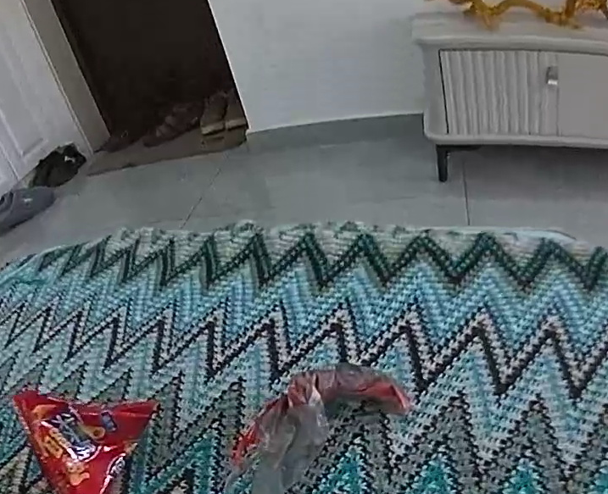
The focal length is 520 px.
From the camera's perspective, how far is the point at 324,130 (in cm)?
169.5

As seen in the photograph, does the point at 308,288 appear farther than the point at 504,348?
Yes

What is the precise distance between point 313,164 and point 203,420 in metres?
1.38

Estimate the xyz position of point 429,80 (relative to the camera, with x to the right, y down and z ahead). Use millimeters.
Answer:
(303, -424, 1218)

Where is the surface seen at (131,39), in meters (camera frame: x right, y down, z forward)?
(-0.770, -1.016, 2.225)

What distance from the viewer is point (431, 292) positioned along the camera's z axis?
1.073 feet

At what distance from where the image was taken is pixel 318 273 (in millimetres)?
370

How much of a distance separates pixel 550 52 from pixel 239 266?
106.8 cm

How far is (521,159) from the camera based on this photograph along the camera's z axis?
4.658 feet

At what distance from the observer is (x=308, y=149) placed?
68.10 inches

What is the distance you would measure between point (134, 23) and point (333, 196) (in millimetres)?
1456

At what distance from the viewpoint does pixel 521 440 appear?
0.749 ft

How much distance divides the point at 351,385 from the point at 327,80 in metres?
1.46

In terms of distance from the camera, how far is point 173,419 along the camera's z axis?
290 millimetres

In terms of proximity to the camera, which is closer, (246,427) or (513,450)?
(513,450)

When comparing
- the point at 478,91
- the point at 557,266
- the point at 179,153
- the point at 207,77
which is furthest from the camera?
the point at 207,77

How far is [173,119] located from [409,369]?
6.679 feet

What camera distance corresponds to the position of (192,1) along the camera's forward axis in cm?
206.3

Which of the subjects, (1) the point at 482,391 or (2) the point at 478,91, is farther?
(2) the point at 478,91

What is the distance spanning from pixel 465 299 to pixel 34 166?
2.36 m

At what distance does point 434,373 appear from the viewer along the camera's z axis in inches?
10.88

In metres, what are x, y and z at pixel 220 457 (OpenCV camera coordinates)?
(-0.045, 0.112, 0.261)

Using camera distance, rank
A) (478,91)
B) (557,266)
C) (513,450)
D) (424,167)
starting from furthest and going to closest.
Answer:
(424,167) → (478,91) → (557,266) → (513,450)
